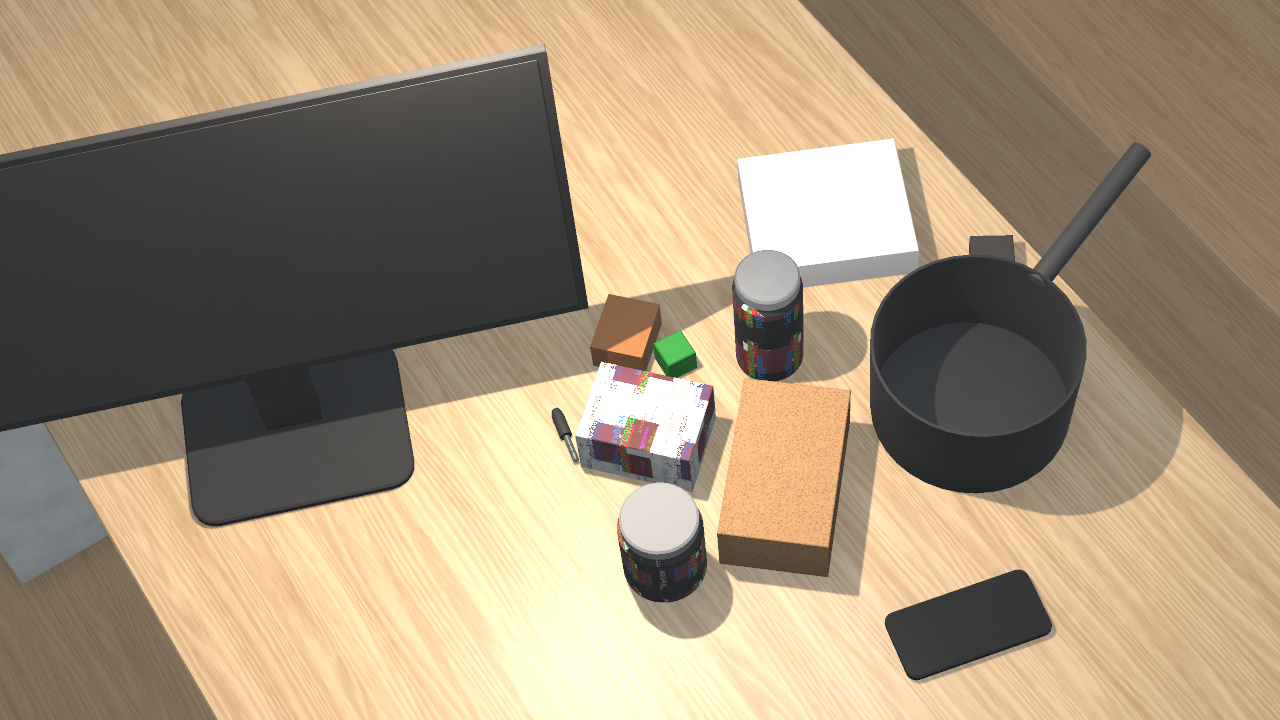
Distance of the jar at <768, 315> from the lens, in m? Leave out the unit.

1.98

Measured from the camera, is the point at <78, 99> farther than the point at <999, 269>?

yes

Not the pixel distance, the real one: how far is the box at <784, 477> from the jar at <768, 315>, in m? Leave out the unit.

0.15

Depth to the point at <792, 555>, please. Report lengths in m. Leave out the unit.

1.95

